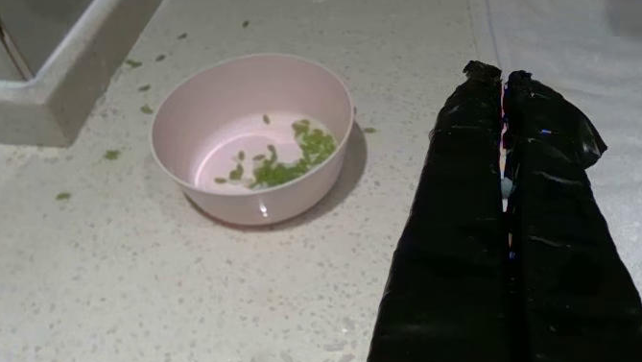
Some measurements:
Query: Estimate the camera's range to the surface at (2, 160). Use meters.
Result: 0.452 m
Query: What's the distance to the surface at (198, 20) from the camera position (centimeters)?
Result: 53.8 cm
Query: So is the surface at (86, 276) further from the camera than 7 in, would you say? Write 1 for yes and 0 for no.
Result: 1
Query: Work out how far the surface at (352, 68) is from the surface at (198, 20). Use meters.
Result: 0.145 m
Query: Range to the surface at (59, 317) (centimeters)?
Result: 36.9 cm
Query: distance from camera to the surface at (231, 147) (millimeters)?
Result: 433 mm
